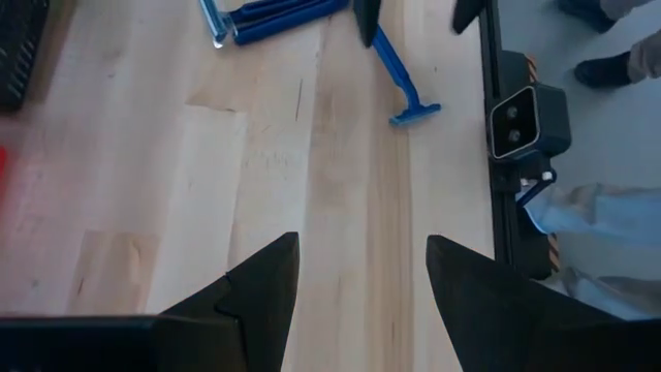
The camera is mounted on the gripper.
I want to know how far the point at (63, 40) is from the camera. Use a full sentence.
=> The camera sees the point at (63, 40) at a depth of 240 millimeters.
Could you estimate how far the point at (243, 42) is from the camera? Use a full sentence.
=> From where the picture was taken, the point at (243, 42) is about 267 millimeters away.
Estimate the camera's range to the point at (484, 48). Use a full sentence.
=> In camera coordinates, the point at (484, 48) has a depth of 327 millimeters.
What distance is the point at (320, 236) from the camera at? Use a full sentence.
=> Looking through the camera, the point at (320, 236) is about 254 millimeters away.
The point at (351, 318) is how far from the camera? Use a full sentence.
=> The estimated depth of the point at (351, 318) from the camera is 241 millimeters.
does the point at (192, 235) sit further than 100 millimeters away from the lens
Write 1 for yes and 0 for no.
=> 1
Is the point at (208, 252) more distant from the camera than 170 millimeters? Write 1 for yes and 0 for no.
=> 1
